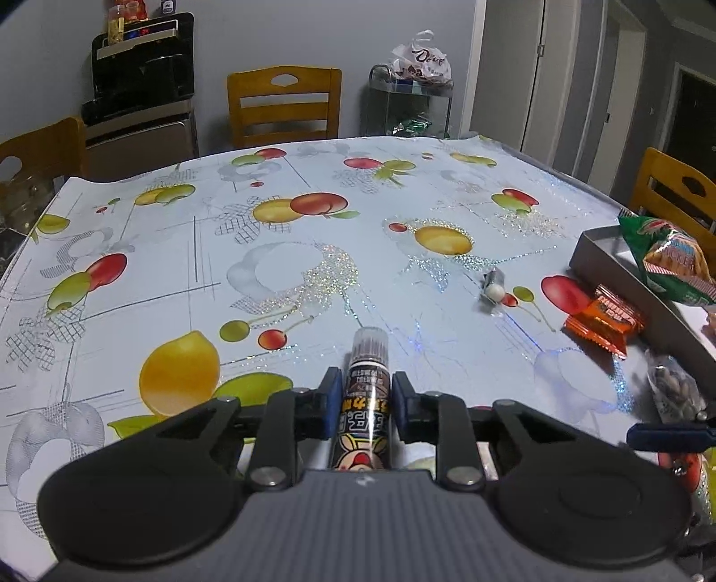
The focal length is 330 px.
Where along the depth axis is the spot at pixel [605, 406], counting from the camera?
0.162 m
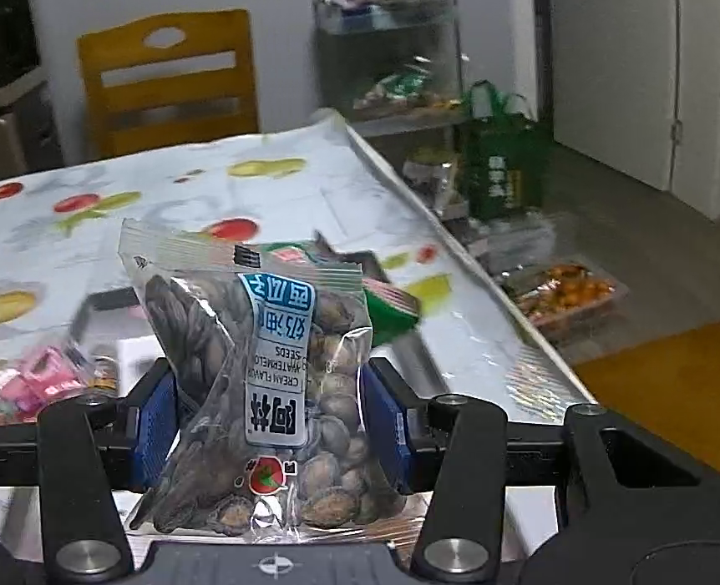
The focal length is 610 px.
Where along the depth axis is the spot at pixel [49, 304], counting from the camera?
0.445 m
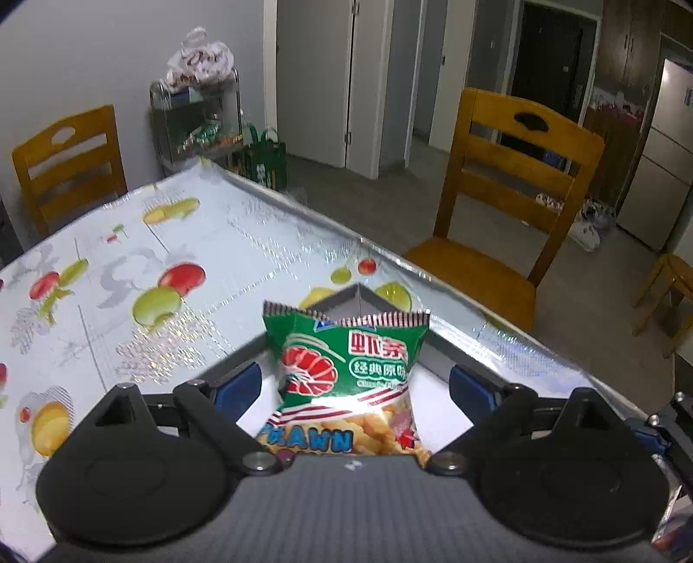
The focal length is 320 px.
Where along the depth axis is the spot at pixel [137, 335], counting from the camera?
0.241 m
